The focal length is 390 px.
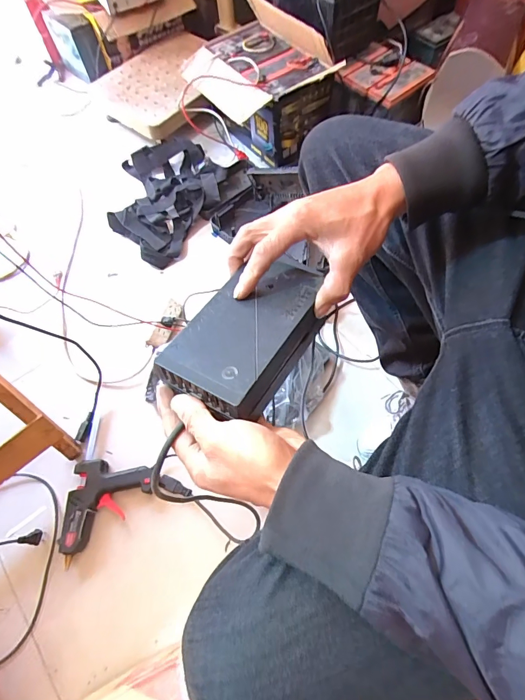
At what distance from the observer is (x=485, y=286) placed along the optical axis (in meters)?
0.38

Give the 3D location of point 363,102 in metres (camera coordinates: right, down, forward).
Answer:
(0.265, -0.646, 1.007)

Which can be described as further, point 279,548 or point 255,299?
point 255,299

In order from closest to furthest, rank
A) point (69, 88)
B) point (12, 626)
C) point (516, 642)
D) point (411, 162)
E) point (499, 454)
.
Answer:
point (516, 642) < point (499, 454) < point (411, 162) < point (12, 626) < point (69, 88)

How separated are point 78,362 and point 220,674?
27.98 inches

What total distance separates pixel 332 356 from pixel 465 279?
1.465 ft

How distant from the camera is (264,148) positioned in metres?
1.06

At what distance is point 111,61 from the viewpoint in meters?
1.13

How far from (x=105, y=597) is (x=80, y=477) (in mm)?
209

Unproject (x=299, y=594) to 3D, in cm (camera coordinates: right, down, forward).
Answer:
(2.5, 17.0, 26.8)

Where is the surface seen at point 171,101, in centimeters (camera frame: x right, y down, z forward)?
(-24.8, -67.9, 105.6)

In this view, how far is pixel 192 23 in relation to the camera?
1.18 meters

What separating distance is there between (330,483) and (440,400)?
150 mm

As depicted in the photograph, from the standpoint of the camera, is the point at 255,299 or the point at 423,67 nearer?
the point at 255,299

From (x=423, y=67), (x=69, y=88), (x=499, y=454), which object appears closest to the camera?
(x=499, y=454)

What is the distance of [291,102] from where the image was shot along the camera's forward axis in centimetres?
94.2

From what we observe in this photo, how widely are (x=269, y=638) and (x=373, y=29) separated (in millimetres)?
1333

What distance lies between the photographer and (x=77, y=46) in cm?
112.2

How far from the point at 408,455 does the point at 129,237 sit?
872mm

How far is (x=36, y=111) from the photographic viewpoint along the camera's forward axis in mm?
1268

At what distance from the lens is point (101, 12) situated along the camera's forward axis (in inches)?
41.20

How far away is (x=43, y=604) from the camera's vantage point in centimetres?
65.4
